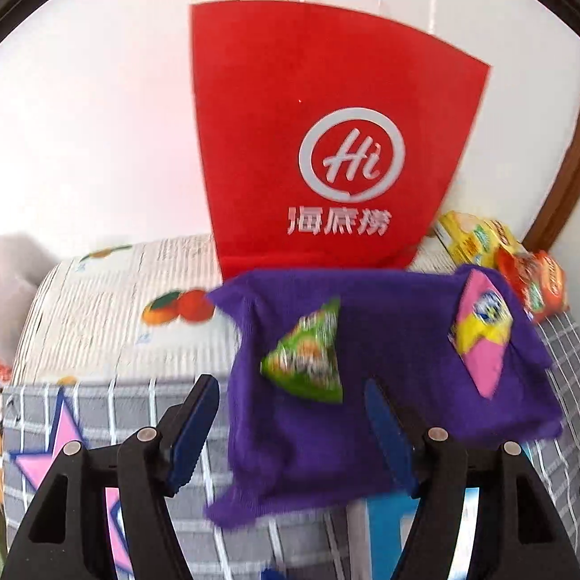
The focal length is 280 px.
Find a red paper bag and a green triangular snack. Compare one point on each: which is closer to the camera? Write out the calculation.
Red paper bag: at (335, 120), depth ≈ 15.5 cm
Green triangular snack: at (302, 360), depth ≈ 21.0 cm
Comparison: 15.5 < 21.0
Answer: red paper bag
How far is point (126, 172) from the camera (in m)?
0.254
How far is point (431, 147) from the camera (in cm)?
17.6
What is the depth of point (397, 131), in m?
0.164
